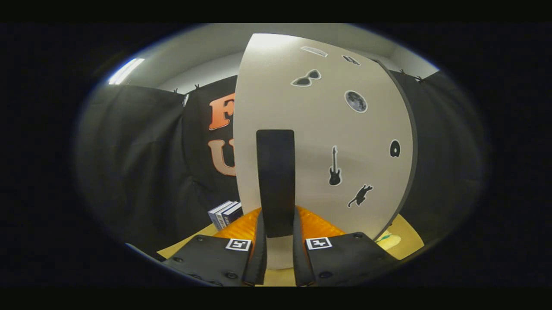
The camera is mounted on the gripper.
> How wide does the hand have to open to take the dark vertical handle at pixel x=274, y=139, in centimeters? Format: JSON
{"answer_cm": 3.1}
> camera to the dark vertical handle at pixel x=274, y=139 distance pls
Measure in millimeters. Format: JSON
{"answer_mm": 115}
